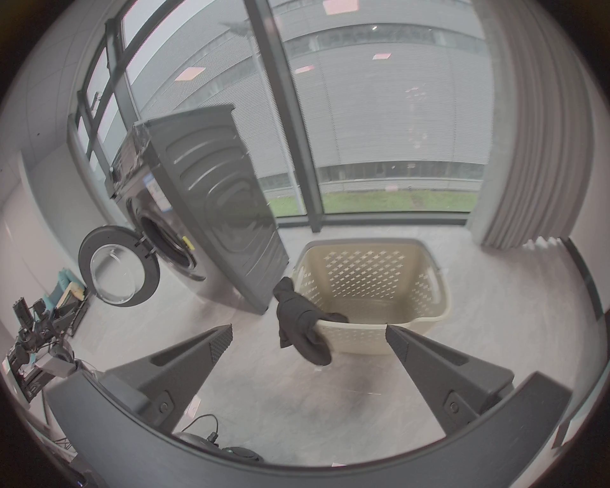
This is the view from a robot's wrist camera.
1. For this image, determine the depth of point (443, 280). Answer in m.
0.305 metres.
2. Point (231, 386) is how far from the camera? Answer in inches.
19.6 inches.
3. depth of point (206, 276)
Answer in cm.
58.5 centimetres.
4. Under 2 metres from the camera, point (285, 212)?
Yes.
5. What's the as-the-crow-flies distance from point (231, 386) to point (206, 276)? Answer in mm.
469 millimetres.
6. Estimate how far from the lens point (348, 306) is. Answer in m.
0.663 metres.
